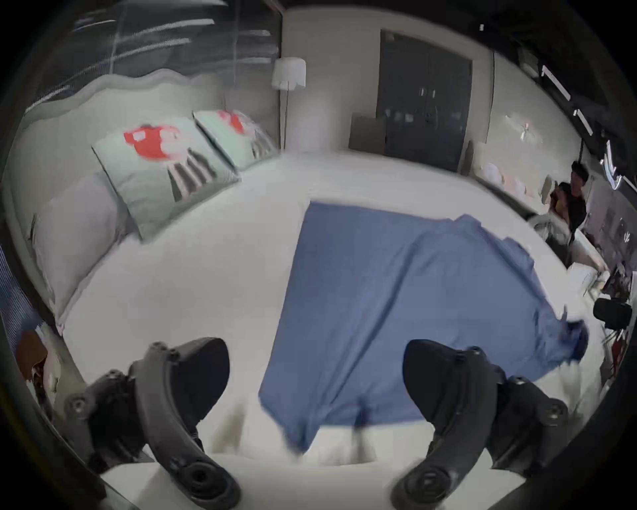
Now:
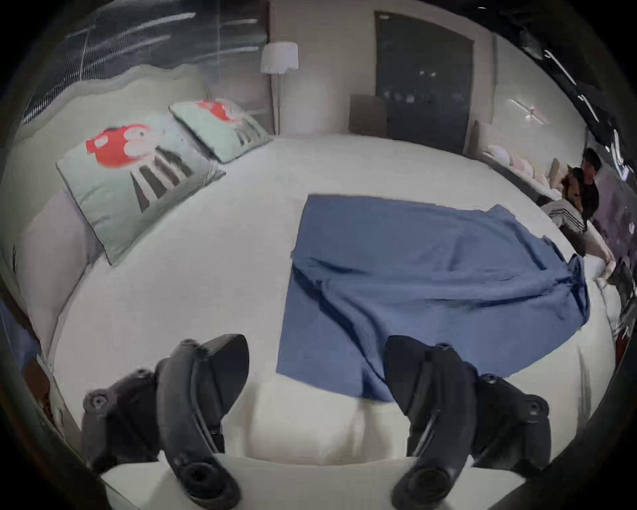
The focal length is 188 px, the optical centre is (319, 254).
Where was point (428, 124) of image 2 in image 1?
[425, 143]
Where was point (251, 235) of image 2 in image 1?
[269, 222]
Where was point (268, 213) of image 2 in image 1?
[282, 209]
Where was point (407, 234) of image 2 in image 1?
[386, 226]
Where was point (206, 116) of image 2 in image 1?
[225, 126]
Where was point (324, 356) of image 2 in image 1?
[322, 290]
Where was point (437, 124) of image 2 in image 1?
[433, 144]
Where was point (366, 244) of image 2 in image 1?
[353, 230]
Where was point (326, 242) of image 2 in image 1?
[325, 228]
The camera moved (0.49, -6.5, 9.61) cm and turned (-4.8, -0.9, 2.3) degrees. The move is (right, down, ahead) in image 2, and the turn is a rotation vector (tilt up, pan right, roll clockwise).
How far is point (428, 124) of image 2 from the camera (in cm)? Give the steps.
Match in image 1: (425, 143)
Lens distortion: too large to triangulate
Depth ~ 194.3 cm
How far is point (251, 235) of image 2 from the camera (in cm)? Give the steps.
Match in image 1: (269, 222)
Lens distortion: small
Corrected for the turn = (269, 222) rotated by (4.8, 0.9, -2.3) degrees = (270, 208)
Disparity in y = 208 - 235 = -27 px
Pixels from centre = 208 - 254 = -46 px
Depth = (focal length * move down - pixels from centre * move ahead) / disparity = (188 * (-6.5) - (-46) * 9.61) / (-27) = (-1222 - (-442.06)) / (-27) = -779.94 / (-27) = 28.9 cm
